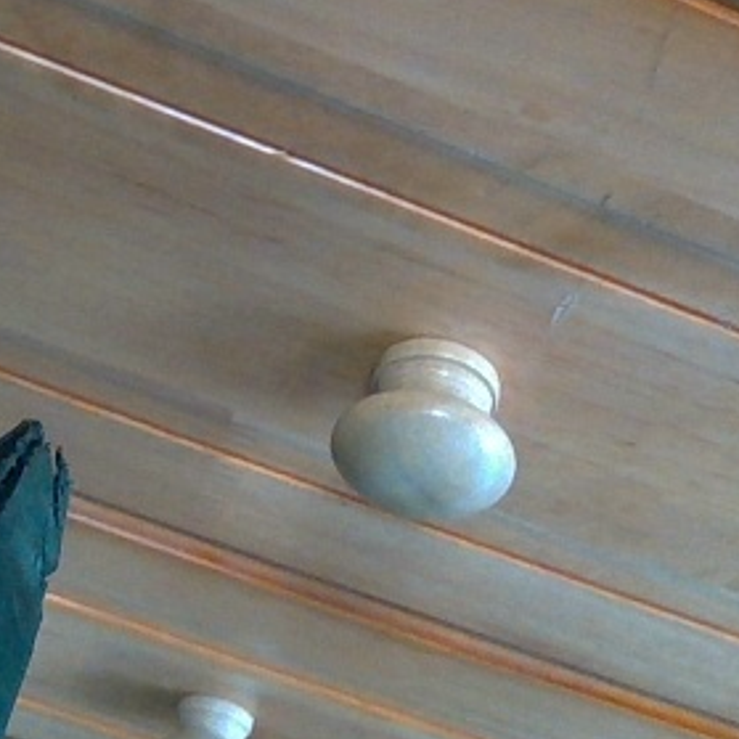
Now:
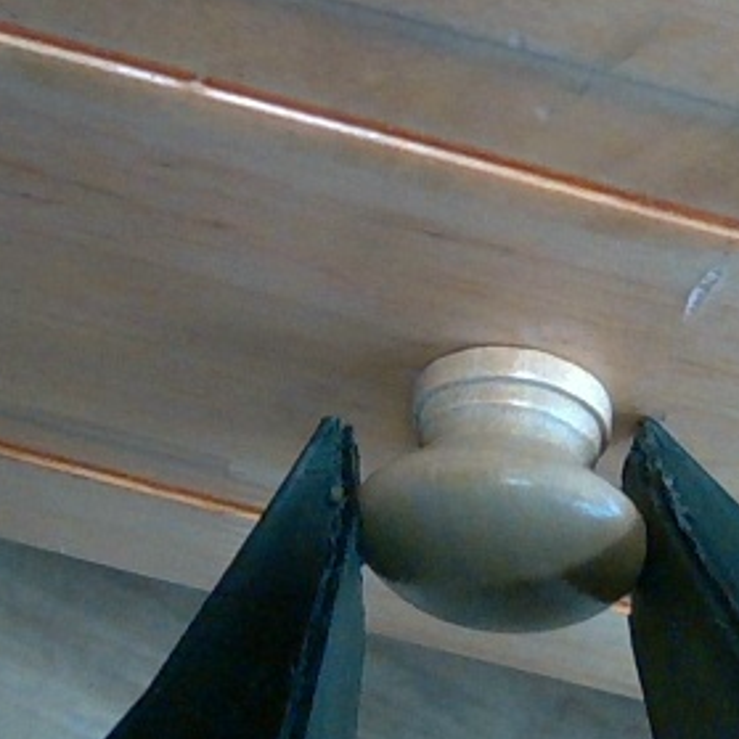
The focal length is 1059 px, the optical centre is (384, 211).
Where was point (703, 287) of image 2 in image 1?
moved
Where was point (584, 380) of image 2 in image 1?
moved
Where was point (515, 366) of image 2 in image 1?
moved
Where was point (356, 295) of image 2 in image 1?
moved
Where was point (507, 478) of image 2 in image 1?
moved
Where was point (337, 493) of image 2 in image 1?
on the gripper
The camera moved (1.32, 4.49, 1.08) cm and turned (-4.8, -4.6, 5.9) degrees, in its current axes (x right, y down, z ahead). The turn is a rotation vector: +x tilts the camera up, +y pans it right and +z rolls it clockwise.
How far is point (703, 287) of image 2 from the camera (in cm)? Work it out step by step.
Same point in image 1: it moved, so can't triangulate
Depth ≈ 8.3 cm
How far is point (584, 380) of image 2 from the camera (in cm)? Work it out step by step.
Same point in image 1: it moved, so can't triangulate
Depth ≈ 9.4 cm
